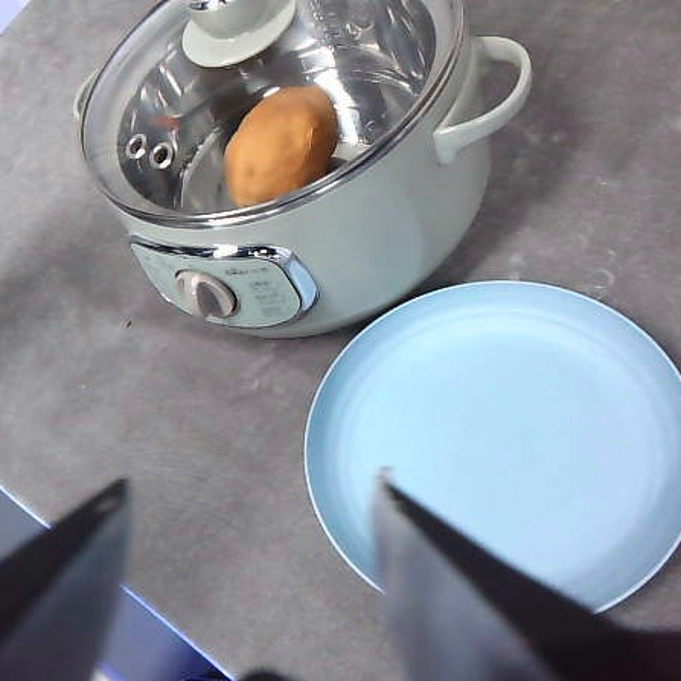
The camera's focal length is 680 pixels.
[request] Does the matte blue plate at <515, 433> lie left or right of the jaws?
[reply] Right.
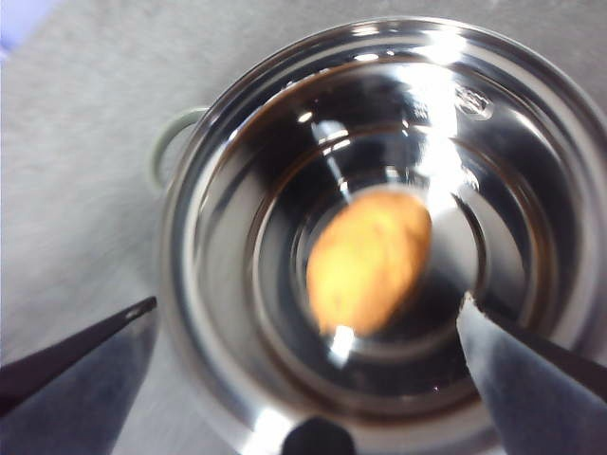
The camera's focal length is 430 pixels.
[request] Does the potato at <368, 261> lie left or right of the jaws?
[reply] Right.
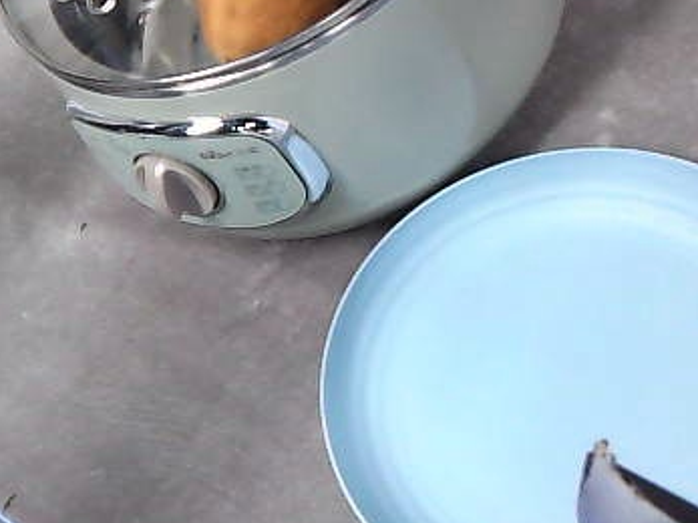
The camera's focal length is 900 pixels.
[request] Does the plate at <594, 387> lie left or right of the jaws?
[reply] Right.
